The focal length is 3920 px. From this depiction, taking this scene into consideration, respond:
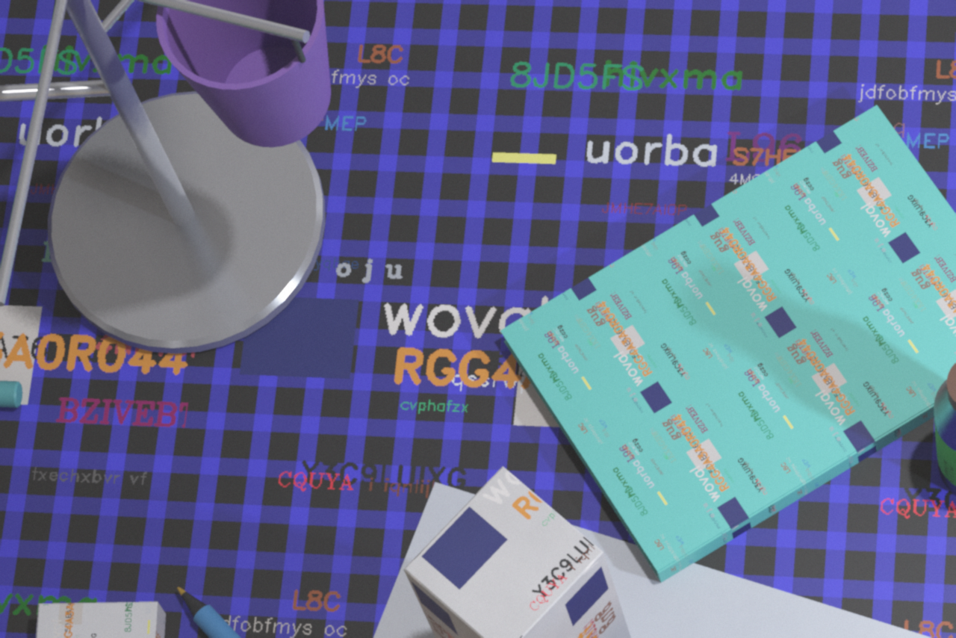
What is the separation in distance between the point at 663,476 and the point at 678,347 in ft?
0.239

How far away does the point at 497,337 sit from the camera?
2.118 metres

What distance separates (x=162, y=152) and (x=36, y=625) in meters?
0.261

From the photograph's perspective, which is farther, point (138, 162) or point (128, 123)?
point (138, 162)

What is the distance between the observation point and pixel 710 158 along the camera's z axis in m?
2.142

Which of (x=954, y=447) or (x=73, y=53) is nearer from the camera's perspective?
(x=954, y=447)

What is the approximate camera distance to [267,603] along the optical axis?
207.7 cm

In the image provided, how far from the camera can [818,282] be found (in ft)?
6.848

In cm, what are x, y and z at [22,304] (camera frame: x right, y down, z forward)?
(-25.1, -0.8, 216.4)

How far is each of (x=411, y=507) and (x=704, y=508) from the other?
15.9 cm

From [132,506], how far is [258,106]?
318 mm

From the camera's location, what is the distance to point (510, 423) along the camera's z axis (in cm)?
209.8

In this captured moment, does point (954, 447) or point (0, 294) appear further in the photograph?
point (954, 447)

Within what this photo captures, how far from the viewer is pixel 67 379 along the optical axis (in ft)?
7.030

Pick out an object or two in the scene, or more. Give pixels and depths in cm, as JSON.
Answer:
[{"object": "cup", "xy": [252, 58], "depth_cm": 195.5}]

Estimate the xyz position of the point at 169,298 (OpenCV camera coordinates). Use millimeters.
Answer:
(-168, -11, 2138)

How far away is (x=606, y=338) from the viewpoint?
209.1cm

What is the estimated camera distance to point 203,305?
2133 mm
